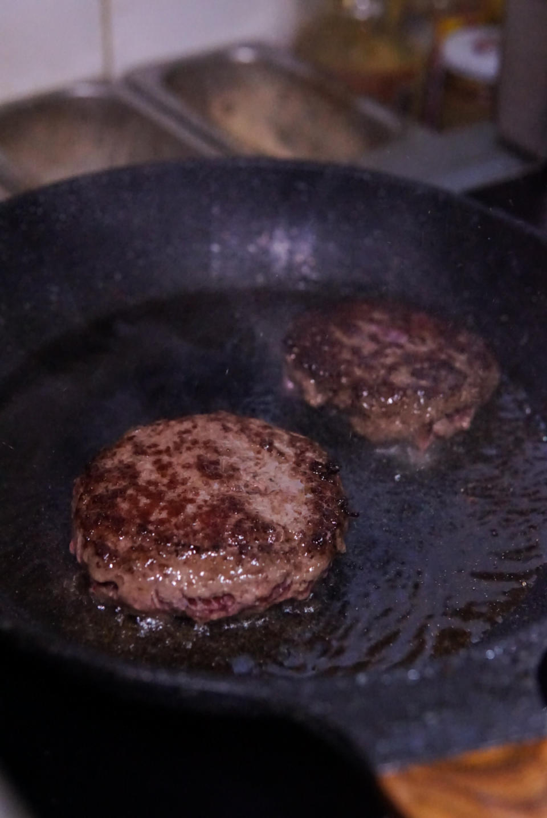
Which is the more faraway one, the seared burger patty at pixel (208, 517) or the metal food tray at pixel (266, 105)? Farther: the metal food tray
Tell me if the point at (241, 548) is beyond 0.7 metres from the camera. No.
